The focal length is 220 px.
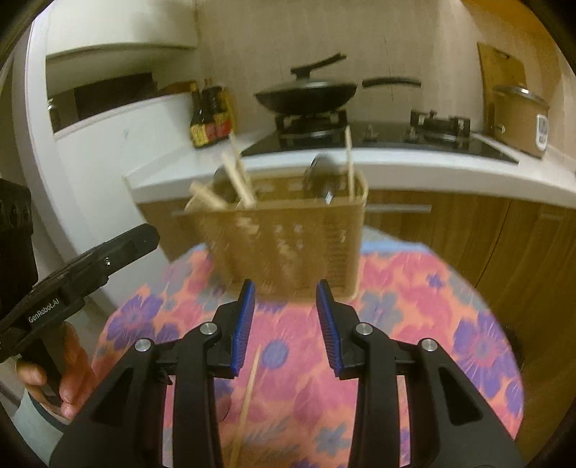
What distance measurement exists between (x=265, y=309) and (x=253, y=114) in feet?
2.94

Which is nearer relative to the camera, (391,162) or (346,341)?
(346,341)

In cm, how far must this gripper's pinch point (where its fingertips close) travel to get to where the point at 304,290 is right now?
13.9

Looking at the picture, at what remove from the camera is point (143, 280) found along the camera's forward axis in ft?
1.95

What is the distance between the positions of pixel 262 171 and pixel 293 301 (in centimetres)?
24.8

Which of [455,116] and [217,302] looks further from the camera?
[455,116]

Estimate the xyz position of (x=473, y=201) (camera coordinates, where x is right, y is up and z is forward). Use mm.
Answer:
(383, 68, 330)

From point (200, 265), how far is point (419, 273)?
1.164 feet

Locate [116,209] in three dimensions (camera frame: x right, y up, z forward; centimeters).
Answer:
(-48.9, 7.1, 49.2)

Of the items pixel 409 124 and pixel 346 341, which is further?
pixel 409 124

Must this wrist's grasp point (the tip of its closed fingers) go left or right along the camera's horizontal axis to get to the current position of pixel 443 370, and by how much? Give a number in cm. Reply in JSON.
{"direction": "right", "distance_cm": 5.4}

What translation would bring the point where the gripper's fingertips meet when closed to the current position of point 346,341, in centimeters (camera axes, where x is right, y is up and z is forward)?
(2.1, -0.4, -5.4)

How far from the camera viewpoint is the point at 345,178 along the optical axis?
0.22m

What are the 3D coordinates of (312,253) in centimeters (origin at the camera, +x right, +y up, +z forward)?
(2.6, -1.9, 22.4)

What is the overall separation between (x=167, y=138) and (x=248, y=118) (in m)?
0.40

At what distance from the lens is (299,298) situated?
0.27 m

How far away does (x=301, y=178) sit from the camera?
0.25 m

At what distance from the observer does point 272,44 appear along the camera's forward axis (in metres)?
0.68

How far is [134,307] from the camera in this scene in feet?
0.98

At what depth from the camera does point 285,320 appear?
258 mm

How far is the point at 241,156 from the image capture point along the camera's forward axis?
0.50 m

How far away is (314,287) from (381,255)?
129mm

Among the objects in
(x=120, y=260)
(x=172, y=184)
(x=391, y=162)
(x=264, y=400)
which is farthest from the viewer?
(x=172, y=184)

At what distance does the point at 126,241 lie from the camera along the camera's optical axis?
0.364 ft

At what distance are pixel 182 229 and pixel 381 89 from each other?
2.942ft

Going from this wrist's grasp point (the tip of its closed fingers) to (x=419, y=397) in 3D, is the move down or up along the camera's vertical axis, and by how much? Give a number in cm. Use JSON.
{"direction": "down", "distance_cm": 1.8}

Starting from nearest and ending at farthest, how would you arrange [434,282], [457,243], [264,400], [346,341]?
[346,341] < [264,400] < [434,282] < [457,243]
